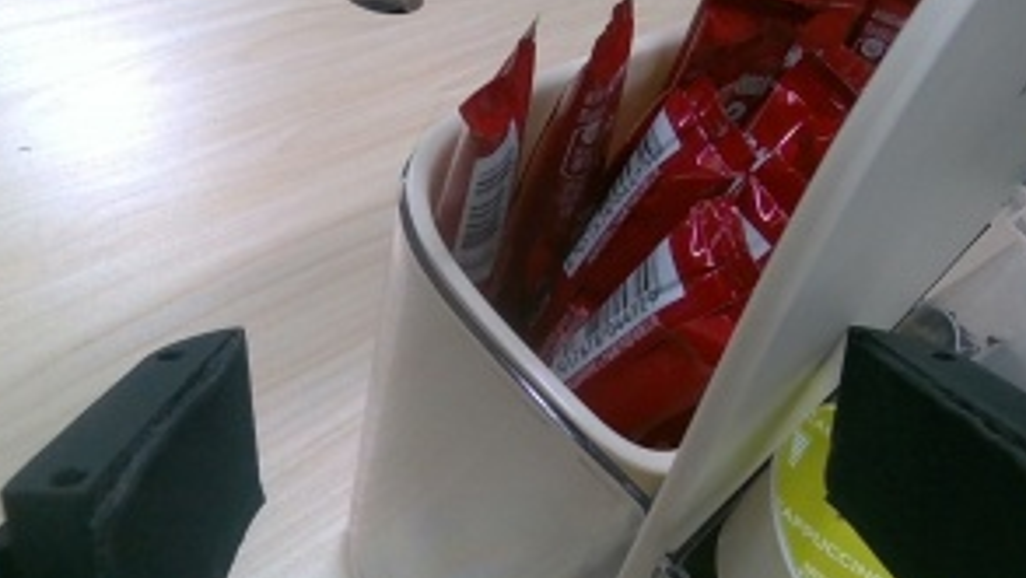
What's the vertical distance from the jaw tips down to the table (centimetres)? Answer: About 13.0 cm.
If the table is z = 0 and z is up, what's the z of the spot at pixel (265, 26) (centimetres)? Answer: About 0.0 cm.
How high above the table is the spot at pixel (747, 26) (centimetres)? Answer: About 15.1 cm.
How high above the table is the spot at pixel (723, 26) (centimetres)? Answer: About 15.0 cm.
